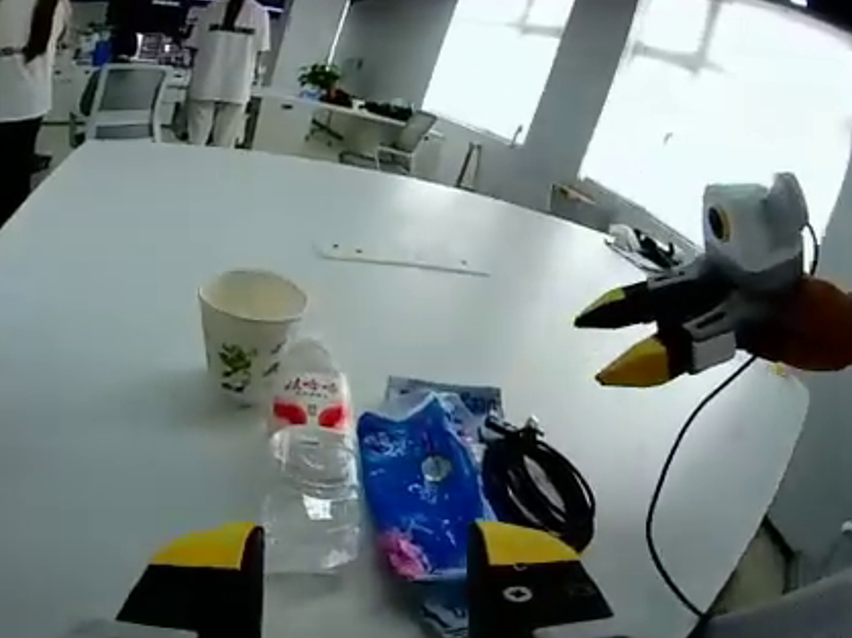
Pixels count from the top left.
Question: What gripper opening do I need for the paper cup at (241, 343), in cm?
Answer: 5.7 cm

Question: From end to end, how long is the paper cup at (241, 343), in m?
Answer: 0.087 m

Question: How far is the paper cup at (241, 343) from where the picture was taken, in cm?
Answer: 26.7 cm

